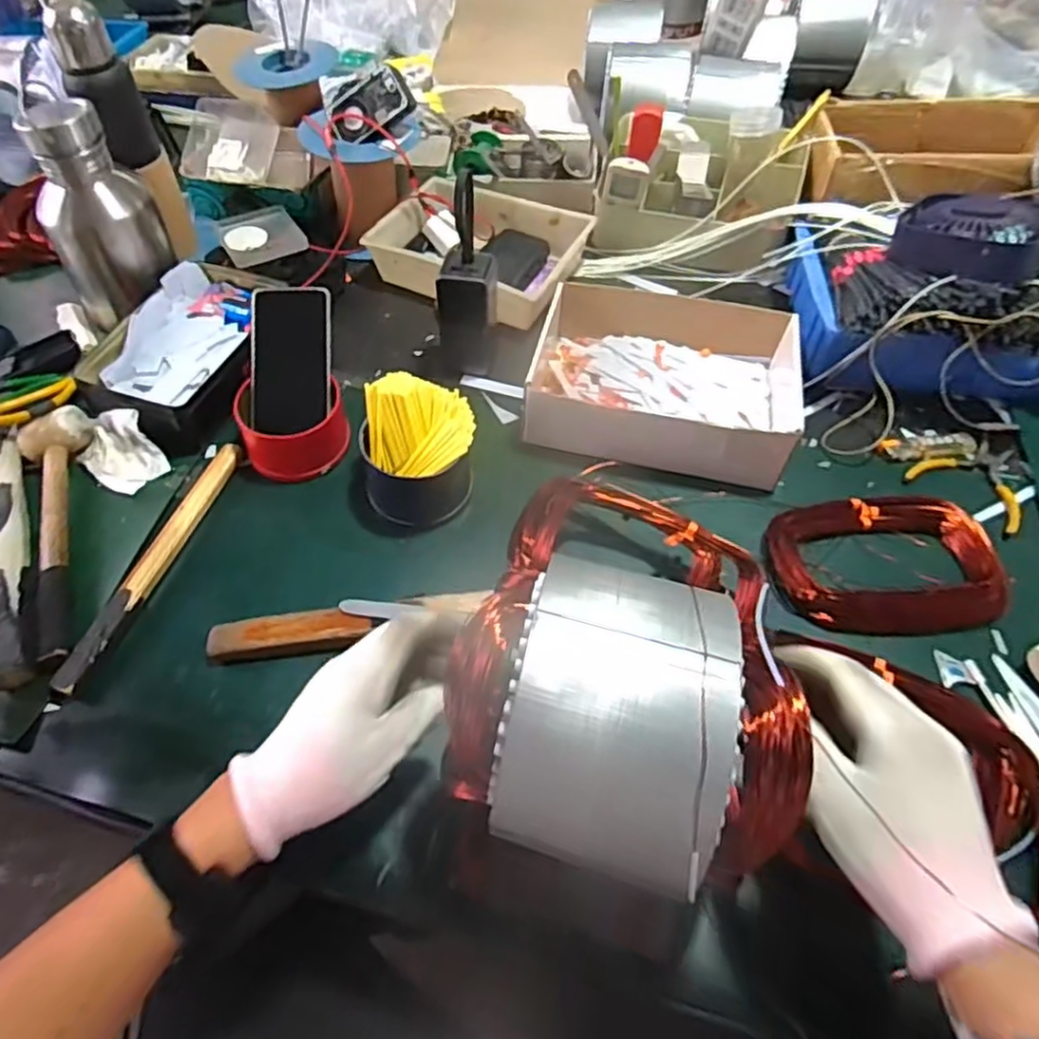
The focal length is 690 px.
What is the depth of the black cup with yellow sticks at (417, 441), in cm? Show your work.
Edge pixels: (413, 374), (413, 529)
Actual size: about 14.2 cm
Size in pixels = 529 - 374 = 155 px
Depth = focal length * actual size / size in pixels = 690 * 14.2 / 155 = 63.2 cm
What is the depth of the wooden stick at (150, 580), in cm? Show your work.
Edge pixels: (239, 445), (55, 700)
Actual size: about 28.0 cm
Size in pixels = sqrt((239 - 55)^2 + (700 - 445)^2) = 314 px
Depth = focal length * actual size / size in pixels = 690 * 28.0 / 314 = 61.5 cm
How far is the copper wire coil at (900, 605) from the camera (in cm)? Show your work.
Edge pixels: (764, 565), (1004, 567)
Actual size: about 19.9 cm
Size in pixels = sqrt((1004 - 764)^2 + (567 - 565)^2) = 240 px
Depth = focal length * actual size / size in pixels = 690 * 19.9 / 240 = 57.2 cm
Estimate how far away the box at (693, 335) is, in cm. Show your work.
Edge pixels: (528, 369), (804, 420)
Actual size: about 28.0 cm
Size in pixels = sqrt((804 - 528)^2 + (420 - 369)^2) = 281 px
Depth = focal length * actual size / size in pixels = 690 * 28.0 / 281 = 68.8 cm
